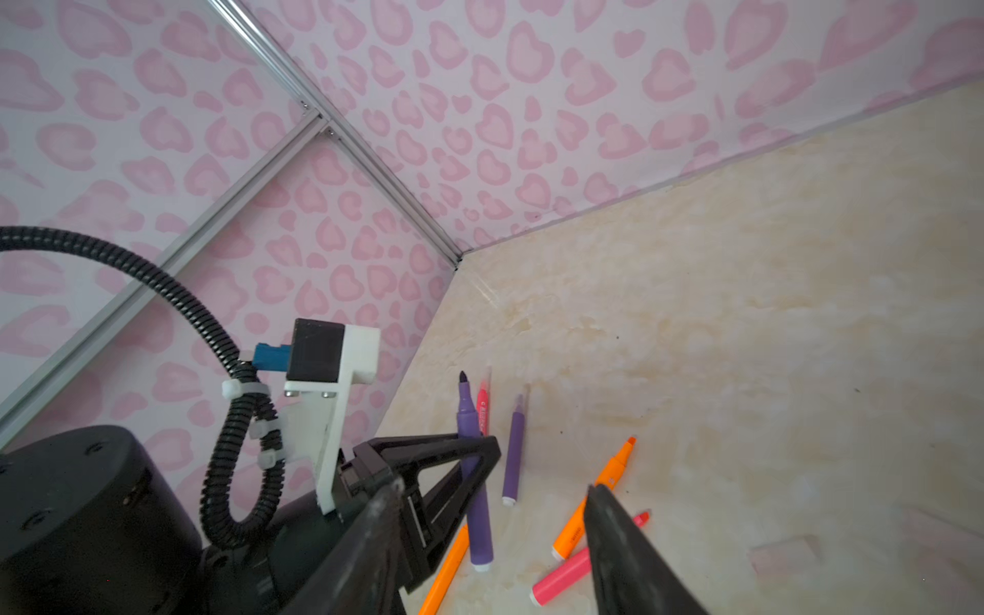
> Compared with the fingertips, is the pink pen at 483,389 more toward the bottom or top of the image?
top
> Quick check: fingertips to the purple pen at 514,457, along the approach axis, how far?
21.9 cm
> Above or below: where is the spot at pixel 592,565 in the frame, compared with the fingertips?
below
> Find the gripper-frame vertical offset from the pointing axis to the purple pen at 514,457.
23.3 cm down
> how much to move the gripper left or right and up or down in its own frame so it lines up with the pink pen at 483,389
0.4 cm left; 23.3 cm down
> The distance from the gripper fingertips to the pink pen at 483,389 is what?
40.7 cm
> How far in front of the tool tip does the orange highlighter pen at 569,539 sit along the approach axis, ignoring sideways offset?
12.5 cm
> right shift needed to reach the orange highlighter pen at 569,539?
yes
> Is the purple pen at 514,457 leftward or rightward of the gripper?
right
